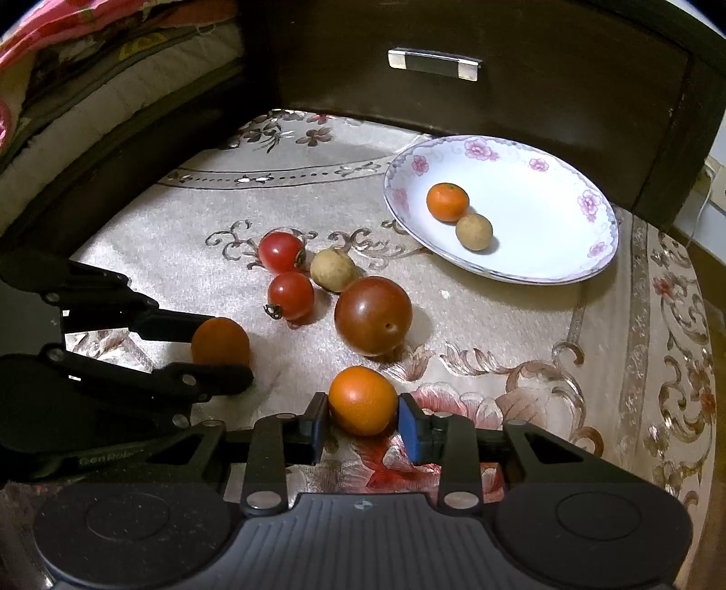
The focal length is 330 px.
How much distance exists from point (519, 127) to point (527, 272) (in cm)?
16.7

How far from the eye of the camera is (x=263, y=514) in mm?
52

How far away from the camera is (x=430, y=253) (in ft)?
0.746

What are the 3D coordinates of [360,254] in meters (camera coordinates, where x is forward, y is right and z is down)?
(0.231, -0.004, -0.046)

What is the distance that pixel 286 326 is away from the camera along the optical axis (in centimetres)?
20.1

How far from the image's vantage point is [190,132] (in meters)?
0.334

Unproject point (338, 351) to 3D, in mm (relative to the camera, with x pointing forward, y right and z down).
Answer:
(188, -15, 18)

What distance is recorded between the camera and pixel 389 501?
0.057 meters

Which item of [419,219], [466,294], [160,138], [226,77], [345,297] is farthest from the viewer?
[226,77]

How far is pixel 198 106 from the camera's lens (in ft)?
1.082

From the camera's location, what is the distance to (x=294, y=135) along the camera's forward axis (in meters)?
0.344

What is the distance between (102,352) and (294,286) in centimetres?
15.9

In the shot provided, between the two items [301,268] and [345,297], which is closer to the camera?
[345,297]

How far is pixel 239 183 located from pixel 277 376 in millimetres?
216

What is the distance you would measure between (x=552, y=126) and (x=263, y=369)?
0.312 meters

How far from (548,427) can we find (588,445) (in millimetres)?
27

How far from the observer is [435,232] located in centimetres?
22.4

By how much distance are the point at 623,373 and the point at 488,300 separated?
102mm

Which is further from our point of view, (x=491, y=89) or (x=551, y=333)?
(x=491, y=89)

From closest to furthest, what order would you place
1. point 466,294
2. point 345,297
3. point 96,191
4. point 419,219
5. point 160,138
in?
point 345,297, point 466,294, point 419,219, point 96,191, point 160,138

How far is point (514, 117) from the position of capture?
0.825 ft

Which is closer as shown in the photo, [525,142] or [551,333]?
[551,333]

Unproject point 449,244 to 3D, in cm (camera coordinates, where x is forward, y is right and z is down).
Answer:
(21.7, 5.6, -5.1)
